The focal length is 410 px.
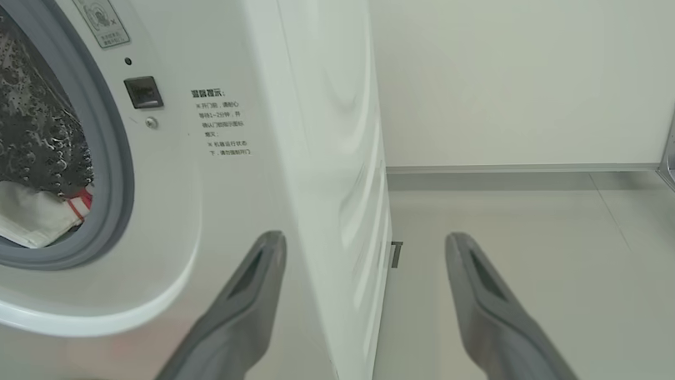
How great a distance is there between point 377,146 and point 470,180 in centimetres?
46.5

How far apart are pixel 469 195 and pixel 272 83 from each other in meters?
0.78

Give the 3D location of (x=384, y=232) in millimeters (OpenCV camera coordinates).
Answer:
(84, 75, 707)

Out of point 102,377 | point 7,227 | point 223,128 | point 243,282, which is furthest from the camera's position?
point 102,377

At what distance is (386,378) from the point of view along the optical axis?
0.57m

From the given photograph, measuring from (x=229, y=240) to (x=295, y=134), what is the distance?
9.8cm

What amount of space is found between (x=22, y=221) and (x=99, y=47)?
275 mm

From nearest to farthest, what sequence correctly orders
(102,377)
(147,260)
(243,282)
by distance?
(243,282) → (147,260) → (102,377)

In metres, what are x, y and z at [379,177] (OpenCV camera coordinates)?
(0.070, -0.020, 0.663)

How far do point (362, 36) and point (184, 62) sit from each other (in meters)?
0.33

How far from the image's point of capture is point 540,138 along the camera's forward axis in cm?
84.9

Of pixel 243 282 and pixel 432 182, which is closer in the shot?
pixel 243 282

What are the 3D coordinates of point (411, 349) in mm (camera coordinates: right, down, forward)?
(114, 244, 612)

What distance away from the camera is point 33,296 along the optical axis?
17.14 inches

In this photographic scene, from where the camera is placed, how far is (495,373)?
7.2cm

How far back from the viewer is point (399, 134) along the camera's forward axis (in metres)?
0.91

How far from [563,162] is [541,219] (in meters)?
0.14

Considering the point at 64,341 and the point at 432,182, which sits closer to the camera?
the point at 64,341

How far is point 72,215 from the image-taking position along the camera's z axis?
17.48 inches

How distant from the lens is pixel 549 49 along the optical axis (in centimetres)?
75.0

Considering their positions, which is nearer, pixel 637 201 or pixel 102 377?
pixel 102 377

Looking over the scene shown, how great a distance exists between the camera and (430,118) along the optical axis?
2.865ft

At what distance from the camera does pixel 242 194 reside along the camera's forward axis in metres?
0.29
